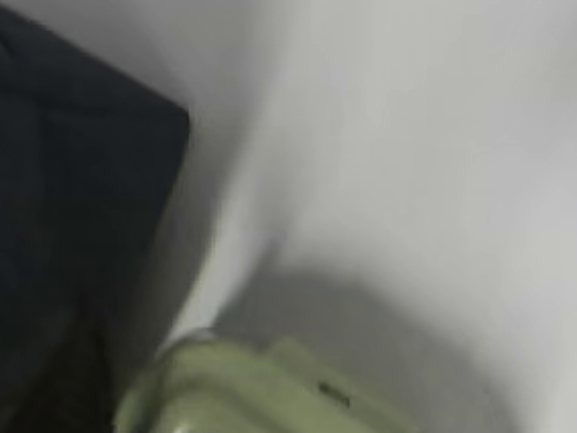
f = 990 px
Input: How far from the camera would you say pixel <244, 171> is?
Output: Its depth is about 33.3 centimeters.
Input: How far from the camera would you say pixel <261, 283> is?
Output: Its depth is about 33.0 centimeters.
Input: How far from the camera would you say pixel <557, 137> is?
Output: Its depth is about 29.3 centimeters.
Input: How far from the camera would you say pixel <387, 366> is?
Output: Its depth is about 31.5 centimeters.
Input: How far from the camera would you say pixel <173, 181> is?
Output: Its depth is about 32.1 centimeters.
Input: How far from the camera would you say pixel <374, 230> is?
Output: Its depth is about 31.5 centimeters.
